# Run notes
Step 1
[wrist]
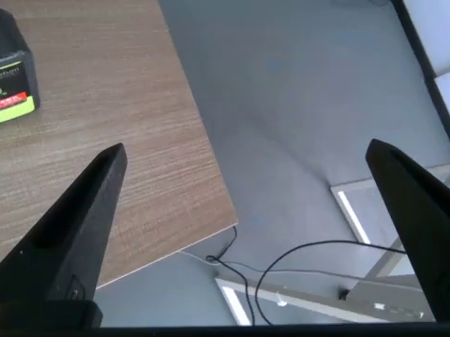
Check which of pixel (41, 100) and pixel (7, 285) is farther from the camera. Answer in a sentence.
Of the two, pixel (41, 100) and pixel (7, 285), the farther is pixel (41, 100).
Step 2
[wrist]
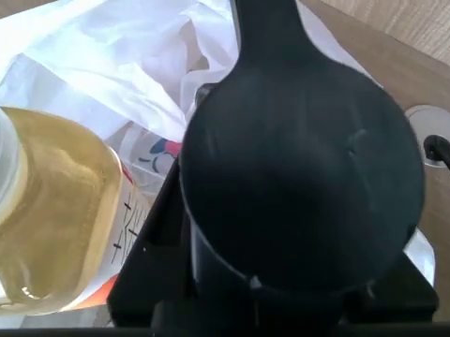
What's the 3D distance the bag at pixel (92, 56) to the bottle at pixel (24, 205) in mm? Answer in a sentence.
The distance from the bag at pixel (92, 56) to the bottle at pixel (24, 205) is 151 millimetres.
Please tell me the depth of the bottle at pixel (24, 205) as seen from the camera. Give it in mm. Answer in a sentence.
From where the picture was taken, the bottle at pixel (24, 205) is about 77 millimetres away.
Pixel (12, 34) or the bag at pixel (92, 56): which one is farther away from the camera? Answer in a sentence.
Out of pixel (12, 34) and the bag at pixel (92, 56), the one further from the camera is the bag at pixel (92, 56).
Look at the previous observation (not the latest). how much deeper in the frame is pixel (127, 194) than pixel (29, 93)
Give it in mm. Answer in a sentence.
The camera's distance to pixel (127, 194) is greater than its distance to pixel (29, 93) by 62 millimetres.
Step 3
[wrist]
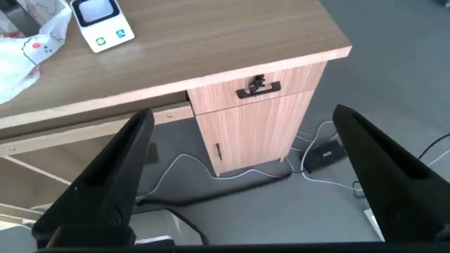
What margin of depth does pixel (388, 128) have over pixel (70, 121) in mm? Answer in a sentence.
With pixel (70, 121) set to zero depth, pixel (388, 128) sits at 782 millimetres.
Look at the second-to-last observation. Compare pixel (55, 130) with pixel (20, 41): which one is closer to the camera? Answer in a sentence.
Looking at pixel (55, 130) and pixel (20, 41), what sits nearer the lens is pixel (55, 130).
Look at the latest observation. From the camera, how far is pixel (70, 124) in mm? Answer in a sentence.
Relative to the camera, pixel (70, 124) sits at a depth of 456 millimetres.
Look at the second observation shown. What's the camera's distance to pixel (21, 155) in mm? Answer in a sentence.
The depth at pixel (21, 155) is 75 millimetres.
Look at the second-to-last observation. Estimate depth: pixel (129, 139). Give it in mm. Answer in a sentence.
In camera coordinates, pixel (129, 139) has a depth of 244 millimetres.
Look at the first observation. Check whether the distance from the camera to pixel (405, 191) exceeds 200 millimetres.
No.
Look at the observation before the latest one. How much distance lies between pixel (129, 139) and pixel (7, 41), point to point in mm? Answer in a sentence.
The distance separating pixel (129, 139) and pixel (7, 41) is roughly 101 millimetres.
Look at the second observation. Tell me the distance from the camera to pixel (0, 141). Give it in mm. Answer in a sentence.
The z-distance from the camera to pixel (0, 141) is 67 millimetres.
